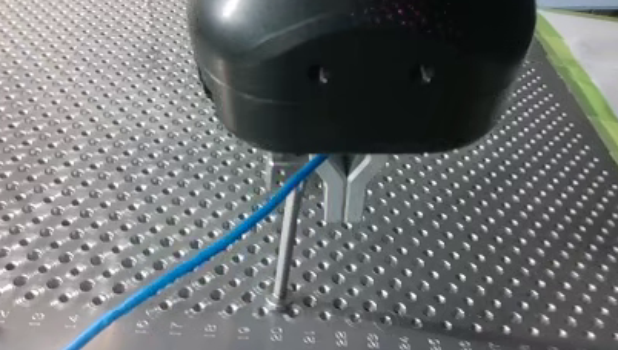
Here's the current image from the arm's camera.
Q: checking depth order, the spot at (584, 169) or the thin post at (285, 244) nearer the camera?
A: the thin post at (285, 244)
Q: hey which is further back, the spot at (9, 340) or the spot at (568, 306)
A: the spot at (568, 306)
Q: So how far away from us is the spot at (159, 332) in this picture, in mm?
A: about 274mm
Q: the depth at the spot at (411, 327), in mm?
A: about 298mm
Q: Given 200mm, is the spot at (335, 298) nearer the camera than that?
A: no
